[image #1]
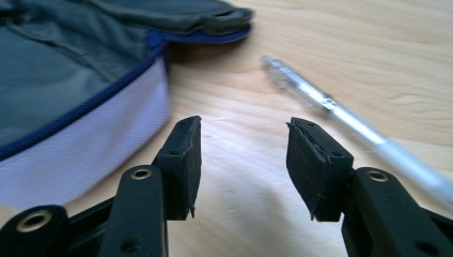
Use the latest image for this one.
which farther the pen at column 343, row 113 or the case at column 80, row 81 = the case
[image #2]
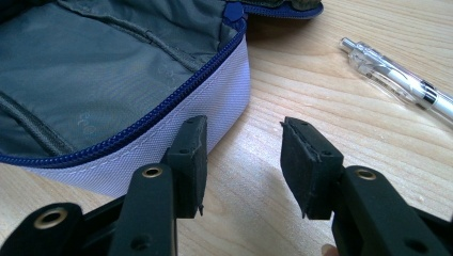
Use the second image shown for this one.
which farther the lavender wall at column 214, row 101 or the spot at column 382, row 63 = the spot at column 382, row 63
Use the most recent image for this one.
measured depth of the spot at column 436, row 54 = 6 inches
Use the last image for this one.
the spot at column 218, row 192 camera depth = 5 inches
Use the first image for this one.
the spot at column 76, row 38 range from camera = 7 inches
